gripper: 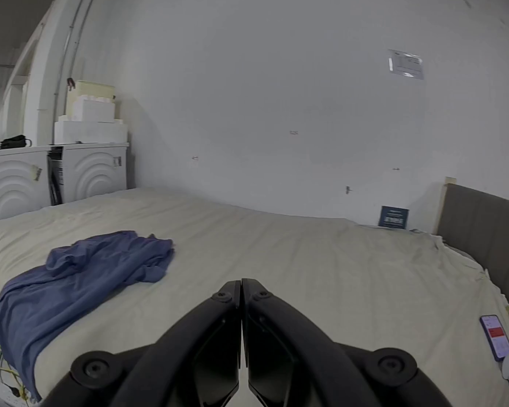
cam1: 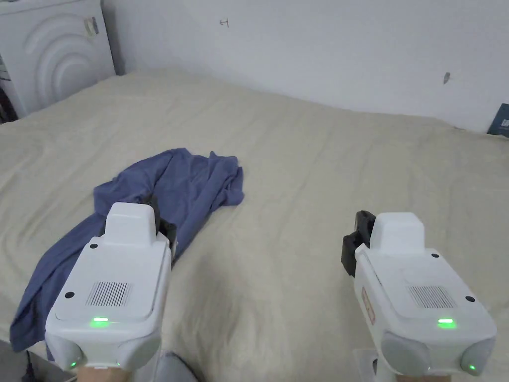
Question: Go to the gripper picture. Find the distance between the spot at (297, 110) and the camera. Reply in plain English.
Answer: Its depth is about 108.5 cm.

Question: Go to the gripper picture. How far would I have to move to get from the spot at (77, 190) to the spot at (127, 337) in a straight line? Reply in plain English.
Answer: It comes to 120.0 cm.

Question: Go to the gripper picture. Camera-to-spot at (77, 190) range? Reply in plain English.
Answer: It's about 101.4 cm away.

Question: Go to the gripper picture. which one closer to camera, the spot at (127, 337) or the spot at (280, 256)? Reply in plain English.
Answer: It's the spot at (127, 337).

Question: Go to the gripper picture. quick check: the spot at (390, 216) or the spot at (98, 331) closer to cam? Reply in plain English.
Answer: The nearer one is the spot at (98, 331).

